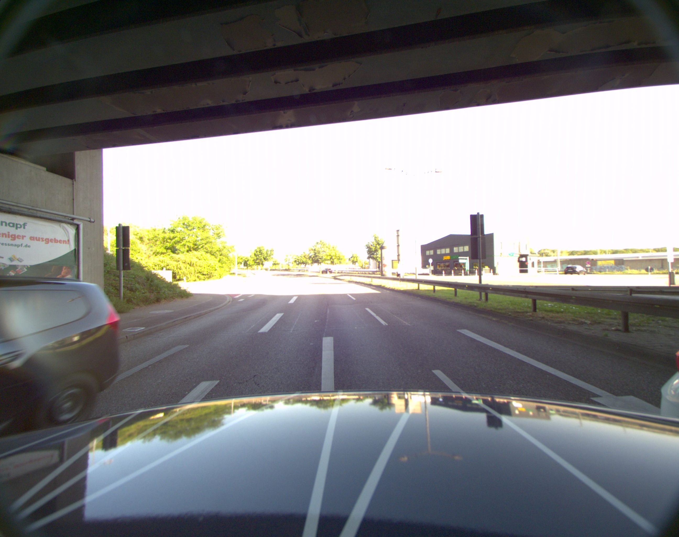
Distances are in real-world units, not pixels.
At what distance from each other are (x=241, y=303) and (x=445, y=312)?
1088 cm

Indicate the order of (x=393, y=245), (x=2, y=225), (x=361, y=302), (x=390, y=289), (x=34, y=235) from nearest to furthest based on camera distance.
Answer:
(x=2, y=225) < (x=34, y=235) < (x=361, y=302) < (x=390, y=289) < (x=393, y=245)

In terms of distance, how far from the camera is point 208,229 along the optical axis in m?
57.0

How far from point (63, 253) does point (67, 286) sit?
1.00m

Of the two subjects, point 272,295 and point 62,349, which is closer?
point 62,349

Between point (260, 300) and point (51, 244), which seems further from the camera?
point (260, 300)

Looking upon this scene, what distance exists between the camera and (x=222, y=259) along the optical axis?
54.3 metres

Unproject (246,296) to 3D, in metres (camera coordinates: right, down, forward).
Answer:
(-6.80, 1.86, 17.17)

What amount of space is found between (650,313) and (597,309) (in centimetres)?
73

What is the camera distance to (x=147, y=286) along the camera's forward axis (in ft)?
40.7

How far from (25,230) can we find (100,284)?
8.36ft

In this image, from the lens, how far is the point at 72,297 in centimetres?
270

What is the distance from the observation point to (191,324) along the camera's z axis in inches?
333

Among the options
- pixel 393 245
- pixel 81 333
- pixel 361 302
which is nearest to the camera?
pixel 81 333

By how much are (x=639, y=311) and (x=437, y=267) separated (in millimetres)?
51442

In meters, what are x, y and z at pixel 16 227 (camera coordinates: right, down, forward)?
(-8.36, -1.11, 6.15)

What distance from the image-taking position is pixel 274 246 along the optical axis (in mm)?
58410

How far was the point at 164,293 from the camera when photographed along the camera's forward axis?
40.8 feet

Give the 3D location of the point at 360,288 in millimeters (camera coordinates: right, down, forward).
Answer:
(1665, 1492, 20139)

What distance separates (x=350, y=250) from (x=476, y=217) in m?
58.1

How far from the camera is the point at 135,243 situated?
1731 inches

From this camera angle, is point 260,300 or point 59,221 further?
point 260,300

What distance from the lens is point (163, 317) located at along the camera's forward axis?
8613 millimetres
